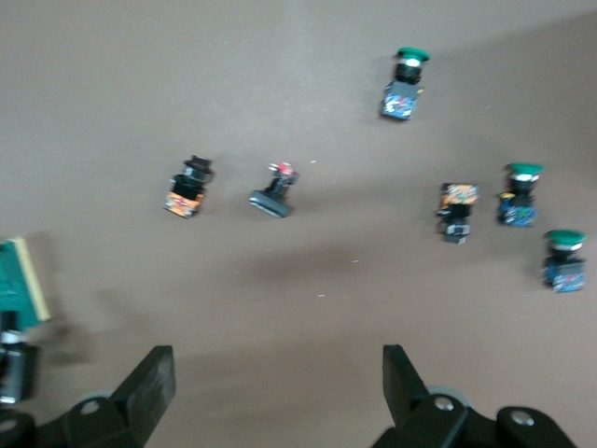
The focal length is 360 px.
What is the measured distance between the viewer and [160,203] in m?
0.476

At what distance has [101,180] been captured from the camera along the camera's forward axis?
1.539 ft

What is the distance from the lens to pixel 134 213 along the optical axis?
0.478 m

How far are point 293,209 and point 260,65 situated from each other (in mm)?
182

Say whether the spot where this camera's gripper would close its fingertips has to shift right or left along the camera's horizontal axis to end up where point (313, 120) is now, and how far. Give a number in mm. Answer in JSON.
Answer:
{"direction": "right", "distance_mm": 27}

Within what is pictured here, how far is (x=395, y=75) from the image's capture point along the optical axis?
43.3cm

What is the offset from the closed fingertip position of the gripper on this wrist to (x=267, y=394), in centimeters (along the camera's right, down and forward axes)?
(-4.0, 19.3, 37.4)

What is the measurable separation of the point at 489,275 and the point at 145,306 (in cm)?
48.2

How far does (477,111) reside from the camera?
1.478ft

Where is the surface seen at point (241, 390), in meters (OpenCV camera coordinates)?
(-0.089, 0.247, 0.537)

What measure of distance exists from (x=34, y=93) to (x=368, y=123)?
41.9 cm

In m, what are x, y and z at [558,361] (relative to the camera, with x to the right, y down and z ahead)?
(0.378, 0.200, 0.525)

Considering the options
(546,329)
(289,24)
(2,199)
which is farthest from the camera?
(546,329)

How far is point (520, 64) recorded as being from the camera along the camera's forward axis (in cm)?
43.9

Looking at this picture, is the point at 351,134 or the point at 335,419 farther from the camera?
the point at 335,419

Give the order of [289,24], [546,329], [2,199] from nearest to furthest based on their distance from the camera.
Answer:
[289,24] → [2,199] → [546,329]

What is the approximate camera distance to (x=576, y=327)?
1.686 ft

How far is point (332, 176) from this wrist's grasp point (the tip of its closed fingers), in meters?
0.332

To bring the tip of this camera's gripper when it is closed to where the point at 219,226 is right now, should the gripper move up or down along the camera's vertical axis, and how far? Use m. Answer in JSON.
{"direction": "up", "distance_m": 0.059}

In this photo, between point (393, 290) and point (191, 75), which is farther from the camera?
point (393, 290)

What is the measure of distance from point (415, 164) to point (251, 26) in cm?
26.4

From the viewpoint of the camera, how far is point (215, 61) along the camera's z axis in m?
0.438

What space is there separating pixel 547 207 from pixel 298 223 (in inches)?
13.11

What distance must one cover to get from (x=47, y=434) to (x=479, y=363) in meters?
0.560

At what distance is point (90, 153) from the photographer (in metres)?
0.462

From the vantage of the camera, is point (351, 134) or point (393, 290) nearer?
point (351, 134)

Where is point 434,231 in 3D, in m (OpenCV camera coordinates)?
(0.179, 0.007, 0.483)
